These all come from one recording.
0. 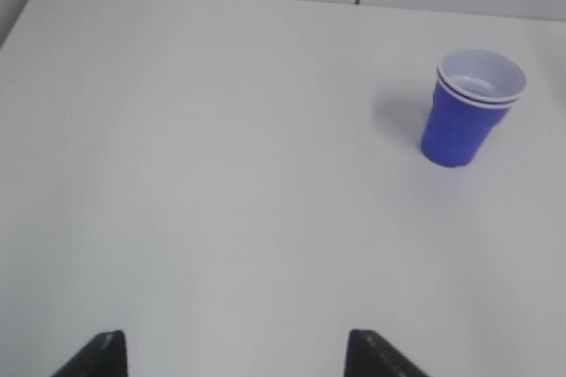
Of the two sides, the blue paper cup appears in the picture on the right.
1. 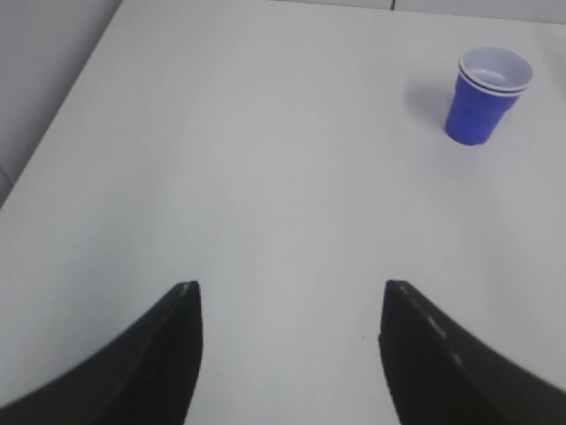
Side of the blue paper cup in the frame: right.
